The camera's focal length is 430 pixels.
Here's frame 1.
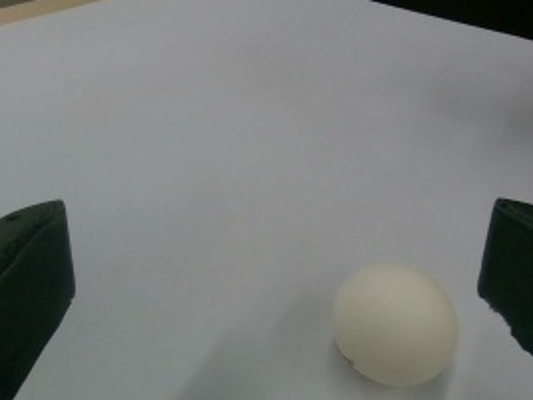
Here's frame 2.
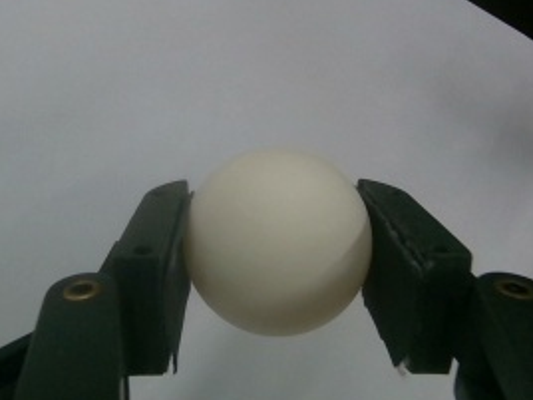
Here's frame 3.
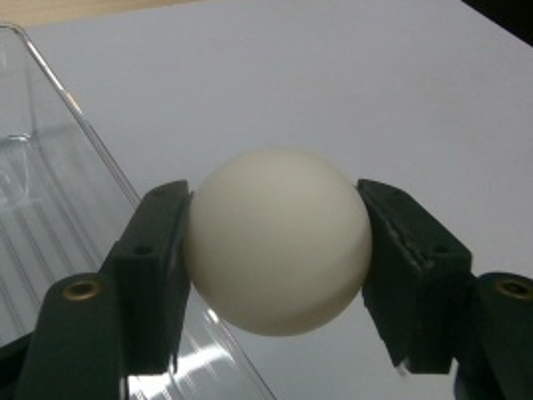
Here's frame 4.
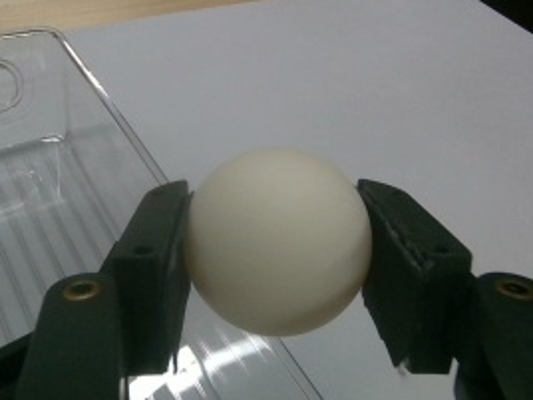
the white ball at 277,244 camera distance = 6.8 cm
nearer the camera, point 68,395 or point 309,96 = point 68,395
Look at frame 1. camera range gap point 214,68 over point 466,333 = 15.0 cm
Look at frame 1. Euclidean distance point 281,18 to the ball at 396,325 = 36.4 cm
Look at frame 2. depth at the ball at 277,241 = 7.1 cm
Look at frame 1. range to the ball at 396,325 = 14.1 cm
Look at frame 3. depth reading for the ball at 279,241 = 6.8 cm
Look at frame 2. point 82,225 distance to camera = 18.6 cm
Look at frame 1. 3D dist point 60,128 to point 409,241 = 20.7 cm
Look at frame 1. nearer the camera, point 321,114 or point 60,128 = point 60,128
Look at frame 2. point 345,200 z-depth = 7.8 cm
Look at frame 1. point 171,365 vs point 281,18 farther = point 281,18
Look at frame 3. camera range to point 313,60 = 39.2 cm
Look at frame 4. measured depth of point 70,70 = 20.4 cm
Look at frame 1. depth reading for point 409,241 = 21.6 cm
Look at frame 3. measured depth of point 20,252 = 20.5 cm
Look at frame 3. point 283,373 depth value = 21.0 cm
